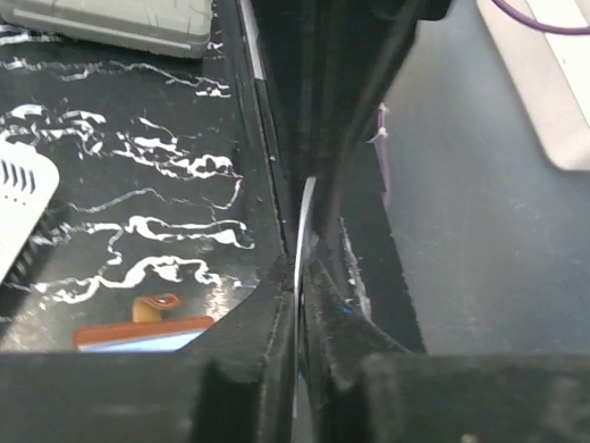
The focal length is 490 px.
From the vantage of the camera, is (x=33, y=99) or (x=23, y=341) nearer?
(x=23, y=341)

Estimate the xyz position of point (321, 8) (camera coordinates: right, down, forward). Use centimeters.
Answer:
(0.6, -4.8, 11.0)

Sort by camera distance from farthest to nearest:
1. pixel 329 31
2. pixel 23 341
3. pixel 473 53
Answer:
pixel 473 53, pixel 23 341, pixel 329 31

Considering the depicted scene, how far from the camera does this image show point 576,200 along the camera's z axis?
637mm

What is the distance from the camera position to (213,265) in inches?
17.30

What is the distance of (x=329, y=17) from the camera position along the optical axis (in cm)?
11.1

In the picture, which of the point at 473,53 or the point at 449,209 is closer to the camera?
the point at 449,209

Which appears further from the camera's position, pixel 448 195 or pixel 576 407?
pixel 448 195

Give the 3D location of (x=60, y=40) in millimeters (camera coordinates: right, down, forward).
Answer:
(-236, -183, 492)

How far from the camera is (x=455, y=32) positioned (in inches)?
28.28

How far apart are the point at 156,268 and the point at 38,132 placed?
0.546 feet

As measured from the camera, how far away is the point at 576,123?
60.1cm

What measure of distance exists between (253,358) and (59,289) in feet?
1.20

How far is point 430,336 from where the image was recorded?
1.560 ft

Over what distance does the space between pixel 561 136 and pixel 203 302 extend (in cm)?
50.4

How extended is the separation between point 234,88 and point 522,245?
0.38 m

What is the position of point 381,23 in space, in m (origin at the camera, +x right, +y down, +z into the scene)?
(0.020, -0.045, 0.109)

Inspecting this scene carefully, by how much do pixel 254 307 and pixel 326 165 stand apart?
0.164 ft

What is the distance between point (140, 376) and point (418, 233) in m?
0.51

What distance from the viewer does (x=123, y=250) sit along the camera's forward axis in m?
0.42

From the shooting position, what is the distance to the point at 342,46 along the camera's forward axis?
0.374ft

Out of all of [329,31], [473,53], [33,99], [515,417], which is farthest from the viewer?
[473,53]

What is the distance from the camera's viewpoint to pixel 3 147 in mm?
385
